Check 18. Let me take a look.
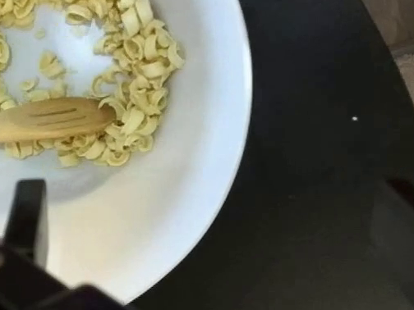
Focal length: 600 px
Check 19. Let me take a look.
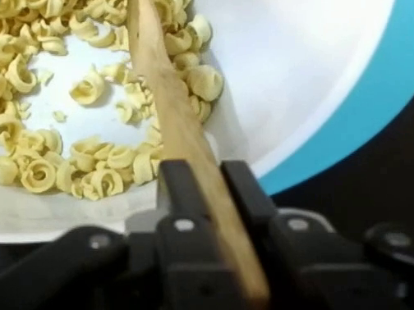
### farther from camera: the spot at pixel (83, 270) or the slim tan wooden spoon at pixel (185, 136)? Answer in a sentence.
The slim tan wooden spoon at pixel (185, 136) is the more distant one.

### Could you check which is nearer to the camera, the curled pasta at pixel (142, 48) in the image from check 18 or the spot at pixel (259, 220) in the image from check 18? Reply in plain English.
Closer: the curled pasta at pixel (142, 48) in the image from check 18

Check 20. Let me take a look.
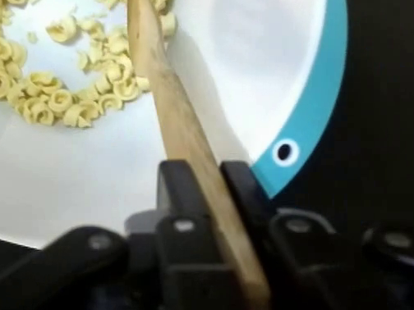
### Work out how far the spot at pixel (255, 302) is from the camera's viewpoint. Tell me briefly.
12.5cm from the camera.

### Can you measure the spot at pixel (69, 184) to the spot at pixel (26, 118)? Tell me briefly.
About 8.2cm.

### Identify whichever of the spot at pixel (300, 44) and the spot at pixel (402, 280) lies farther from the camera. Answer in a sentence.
The spot at pixel (300, 44) is the farther one.

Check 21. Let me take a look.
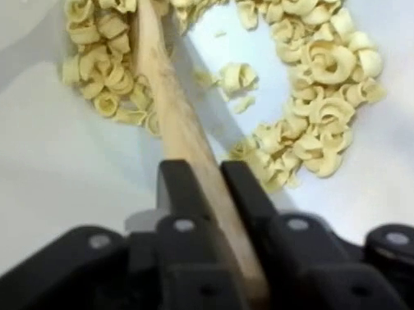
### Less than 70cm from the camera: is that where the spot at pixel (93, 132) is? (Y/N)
Y

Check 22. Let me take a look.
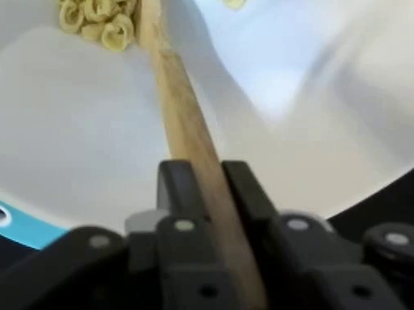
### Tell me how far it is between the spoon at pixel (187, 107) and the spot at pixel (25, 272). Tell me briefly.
Somewhere around 9.7cm.

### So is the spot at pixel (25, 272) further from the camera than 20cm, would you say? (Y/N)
N

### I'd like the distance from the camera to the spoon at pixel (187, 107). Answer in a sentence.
The camera is 19.3cm from the spoon at pixel (187, 107).

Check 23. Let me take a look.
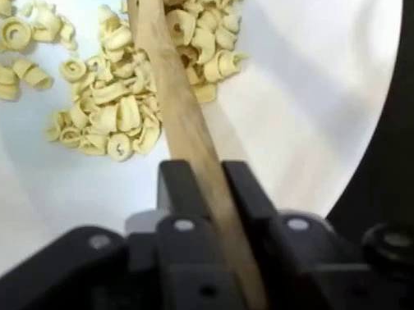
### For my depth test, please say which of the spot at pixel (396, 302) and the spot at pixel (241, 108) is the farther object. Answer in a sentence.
My answer is the spot at pixel (241, 108).

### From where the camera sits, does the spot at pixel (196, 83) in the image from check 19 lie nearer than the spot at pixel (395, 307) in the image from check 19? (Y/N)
N

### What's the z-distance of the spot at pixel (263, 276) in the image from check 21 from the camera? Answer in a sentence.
The camera is 13.8cm from the spot at pixel (263, 276) in the image from check 21.

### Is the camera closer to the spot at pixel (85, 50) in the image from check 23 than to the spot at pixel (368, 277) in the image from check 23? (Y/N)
N

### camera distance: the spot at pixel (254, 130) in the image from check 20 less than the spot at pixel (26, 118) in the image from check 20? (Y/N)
Y

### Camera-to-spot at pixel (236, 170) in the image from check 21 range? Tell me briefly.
About 16.4cm.

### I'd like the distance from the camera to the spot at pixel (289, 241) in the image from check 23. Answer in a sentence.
It's about 12.7cm away.

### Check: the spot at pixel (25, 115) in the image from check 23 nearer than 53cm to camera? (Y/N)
Y

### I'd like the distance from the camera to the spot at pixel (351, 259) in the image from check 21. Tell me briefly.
Maybe 12.3cm.

